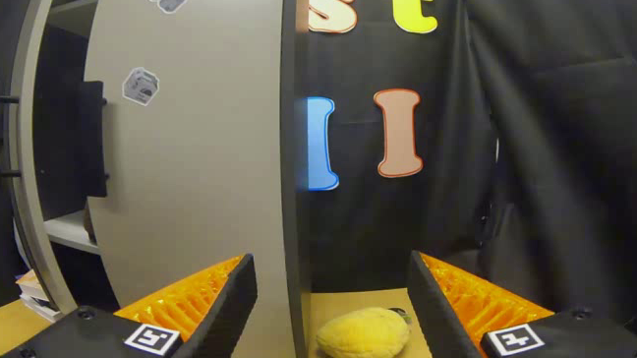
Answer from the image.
the spot at 289,222 depth from viewpoint: 36 centimetres
farther of the spot at 297,224 and the spot at 195,305: the spot at 297,224
lens-to-spot at 487,80 distance: 94 centimetres
camera range to the spot at 270,76: 33 centimetres
